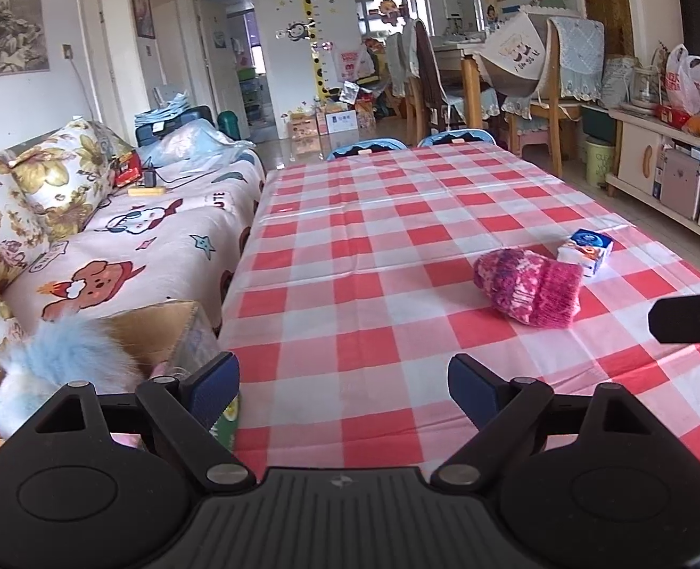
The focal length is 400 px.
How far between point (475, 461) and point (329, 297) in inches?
14.80

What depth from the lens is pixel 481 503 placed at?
0.053 meters

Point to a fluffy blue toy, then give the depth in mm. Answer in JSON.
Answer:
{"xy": [64, 361], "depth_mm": 194}

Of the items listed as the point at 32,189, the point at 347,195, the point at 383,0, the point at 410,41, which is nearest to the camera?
the point at 347,195

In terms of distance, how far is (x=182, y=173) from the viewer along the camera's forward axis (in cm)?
150.4

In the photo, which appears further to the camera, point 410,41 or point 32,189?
point 410,41

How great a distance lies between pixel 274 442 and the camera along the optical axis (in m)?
0.276

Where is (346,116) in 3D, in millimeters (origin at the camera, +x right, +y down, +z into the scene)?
(-31, -1721, 3812)

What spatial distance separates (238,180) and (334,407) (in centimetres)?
120.8

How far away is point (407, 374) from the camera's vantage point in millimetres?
319

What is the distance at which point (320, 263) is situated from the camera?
509 mm

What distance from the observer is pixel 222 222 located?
1062mm

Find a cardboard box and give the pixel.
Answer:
(175, 329)

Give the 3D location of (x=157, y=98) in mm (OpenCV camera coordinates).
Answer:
(-1515, -1442, 2591)

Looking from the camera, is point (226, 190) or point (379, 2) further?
point (379, 2)

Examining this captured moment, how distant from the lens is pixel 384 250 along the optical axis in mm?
515

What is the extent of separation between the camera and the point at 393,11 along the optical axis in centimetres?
407.1

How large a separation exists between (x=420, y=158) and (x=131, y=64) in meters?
2.622

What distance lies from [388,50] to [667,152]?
6.688 feet
